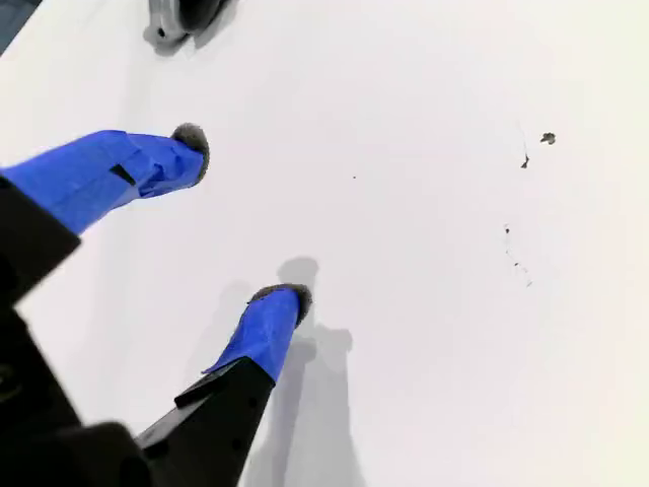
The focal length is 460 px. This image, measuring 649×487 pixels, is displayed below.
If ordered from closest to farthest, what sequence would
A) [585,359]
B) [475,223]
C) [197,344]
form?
[585,359], [475,223], [197,344]

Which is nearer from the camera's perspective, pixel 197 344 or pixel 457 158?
pixel 457 158

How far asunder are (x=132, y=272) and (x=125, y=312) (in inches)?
0.84

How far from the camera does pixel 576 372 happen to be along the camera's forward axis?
0.105 m

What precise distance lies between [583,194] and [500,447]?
6.5cm

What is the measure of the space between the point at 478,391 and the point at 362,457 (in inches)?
1.54

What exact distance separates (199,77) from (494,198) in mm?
192

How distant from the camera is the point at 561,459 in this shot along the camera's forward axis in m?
0.102

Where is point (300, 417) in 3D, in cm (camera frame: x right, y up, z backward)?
(-0.9, -5.6, -14.7)

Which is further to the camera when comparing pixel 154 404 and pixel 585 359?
pixel 154 404

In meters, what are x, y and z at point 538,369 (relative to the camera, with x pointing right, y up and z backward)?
(0.050, -0.030, -0.110)

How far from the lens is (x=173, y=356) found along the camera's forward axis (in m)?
0.197

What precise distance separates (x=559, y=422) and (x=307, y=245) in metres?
0.096

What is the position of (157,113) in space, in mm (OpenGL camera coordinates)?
(-102, 78, -275)

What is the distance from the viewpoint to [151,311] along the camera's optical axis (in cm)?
21.8

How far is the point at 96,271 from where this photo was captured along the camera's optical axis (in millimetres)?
264

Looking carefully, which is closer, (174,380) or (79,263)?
(174,380)

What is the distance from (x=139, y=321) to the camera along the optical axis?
22.2 cm

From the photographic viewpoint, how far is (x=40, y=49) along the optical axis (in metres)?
0.485

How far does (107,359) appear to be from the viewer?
22.8 cm

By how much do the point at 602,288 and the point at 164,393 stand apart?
166 mm

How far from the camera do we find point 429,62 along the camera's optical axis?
6.13 inches

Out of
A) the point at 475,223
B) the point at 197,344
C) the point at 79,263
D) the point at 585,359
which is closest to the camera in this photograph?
the point at 585,359
